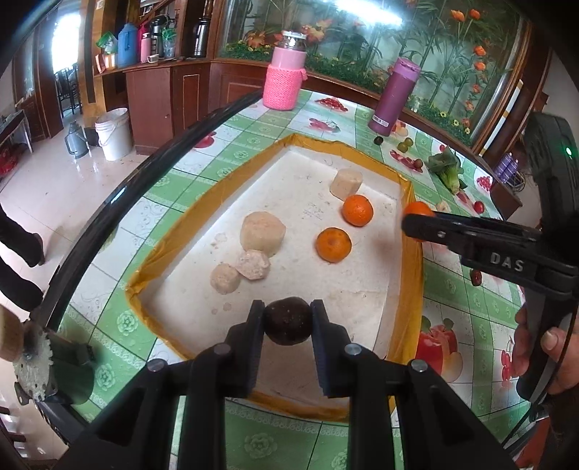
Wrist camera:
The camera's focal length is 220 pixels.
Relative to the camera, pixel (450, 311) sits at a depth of 20.6 cm.
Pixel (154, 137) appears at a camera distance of 123.6 cm.
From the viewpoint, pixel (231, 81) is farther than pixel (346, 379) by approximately 97.4 cm.
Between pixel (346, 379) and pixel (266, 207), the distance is 19.3 cm.
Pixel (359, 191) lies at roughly 28.9 cm from the camera.
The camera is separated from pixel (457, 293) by 22.5 cm.
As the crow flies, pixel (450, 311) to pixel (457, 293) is 3.8 cm.
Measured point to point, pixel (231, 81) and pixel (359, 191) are 127.6 cm apart.
